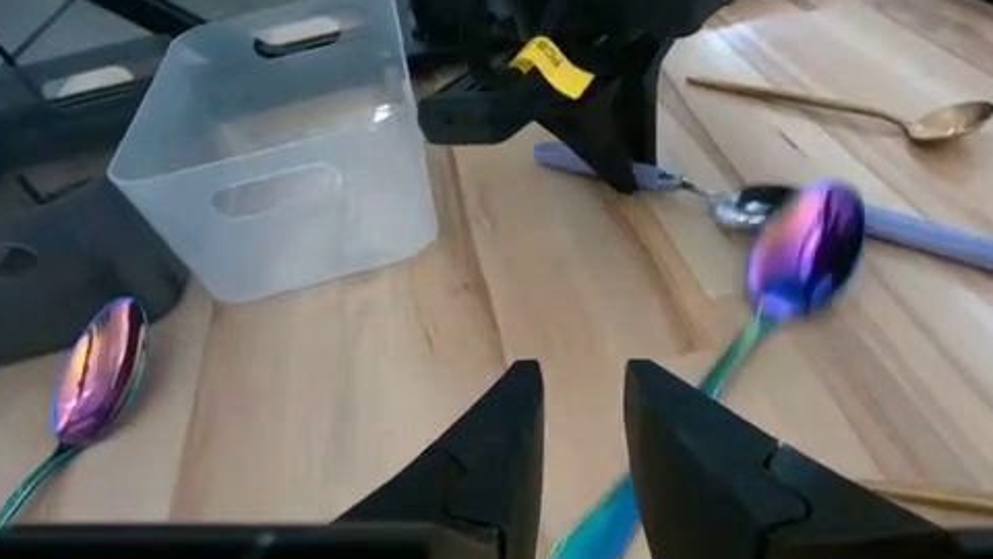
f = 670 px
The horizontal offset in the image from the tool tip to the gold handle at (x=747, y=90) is 12.7 cm to the right.
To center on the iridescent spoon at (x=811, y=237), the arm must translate right.
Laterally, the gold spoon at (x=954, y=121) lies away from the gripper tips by 21.7 cm to the right.
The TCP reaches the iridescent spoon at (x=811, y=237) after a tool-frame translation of 10.7 cm to the right, 3.0 cm down and 17.1 cm forward.
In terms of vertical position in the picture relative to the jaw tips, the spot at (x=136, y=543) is further down.
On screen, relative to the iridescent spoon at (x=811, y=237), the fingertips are lower.
